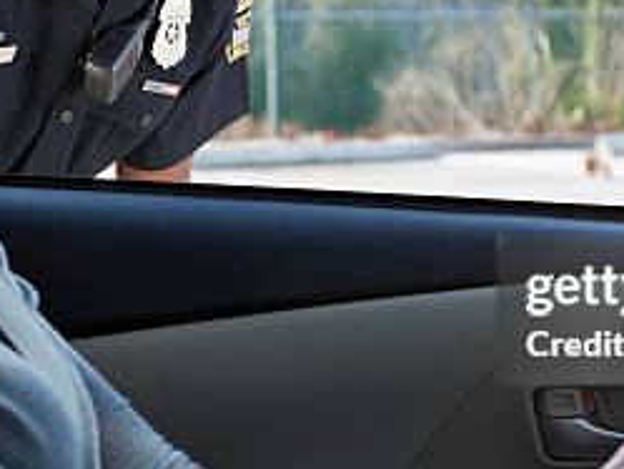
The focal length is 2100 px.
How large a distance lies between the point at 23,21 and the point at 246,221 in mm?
420

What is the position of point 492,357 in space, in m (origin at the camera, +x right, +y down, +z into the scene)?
(0.20, 0.14, 2.32)

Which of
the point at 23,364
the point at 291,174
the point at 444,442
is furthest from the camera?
the point at 291,174

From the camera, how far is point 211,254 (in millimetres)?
2344

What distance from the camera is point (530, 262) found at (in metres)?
2.33

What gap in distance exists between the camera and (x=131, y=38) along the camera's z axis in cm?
264

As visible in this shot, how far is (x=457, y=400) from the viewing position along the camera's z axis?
2.31 m

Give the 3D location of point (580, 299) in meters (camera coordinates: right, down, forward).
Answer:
(0.30, 0.07, 2.36)

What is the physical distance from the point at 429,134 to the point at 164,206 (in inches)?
319

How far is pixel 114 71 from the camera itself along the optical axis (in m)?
2.62

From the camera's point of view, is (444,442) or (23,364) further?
(444,442)

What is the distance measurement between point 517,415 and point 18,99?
74cm

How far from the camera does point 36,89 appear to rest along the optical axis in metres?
2.59

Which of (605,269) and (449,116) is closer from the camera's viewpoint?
(605,269)

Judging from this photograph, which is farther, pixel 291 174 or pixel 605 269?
pixel 291 174

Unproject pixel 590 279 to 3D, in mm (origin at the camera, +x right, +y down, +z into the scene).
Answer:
(309, 50, 2328)

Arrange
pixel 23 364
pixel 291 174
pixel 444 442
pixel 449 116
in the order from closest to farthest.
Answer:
1. pixel 23 364
2. pixel 444 442
3. pixel 291 174
4. pixel 449 116

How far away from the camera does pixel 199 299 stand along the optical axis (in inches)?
92.1

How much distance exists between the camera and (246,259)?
234 centimetres

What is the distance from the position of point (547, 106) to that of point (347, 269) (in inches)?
335

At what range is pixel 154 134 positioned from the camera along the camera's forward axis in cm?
268

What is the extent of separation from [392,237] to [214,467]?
1.06ft

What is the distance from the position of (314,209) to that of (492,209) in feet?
0.66
